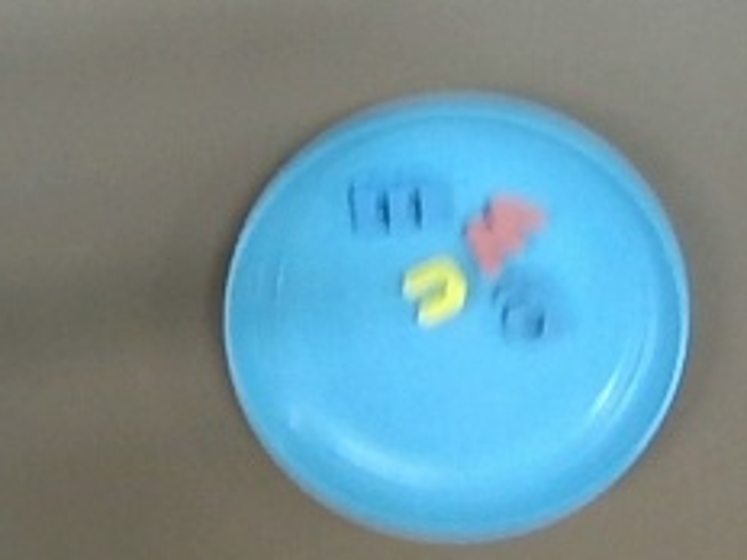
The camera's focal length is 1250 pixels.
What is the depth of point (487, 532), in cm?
55.8
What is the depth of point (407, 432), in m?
0.562
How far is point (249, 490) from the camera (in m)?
0.581
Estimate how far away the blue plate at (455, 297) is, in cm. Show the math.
Actual size ~ 19.7 cm
Opposite edges: (226, 318), (687, 318)
Size in the image = 687 - 226 = 461 px
Distance = focal length * actual size / size in the image = 1250 * 19.7 / 461 = 53.4 cm
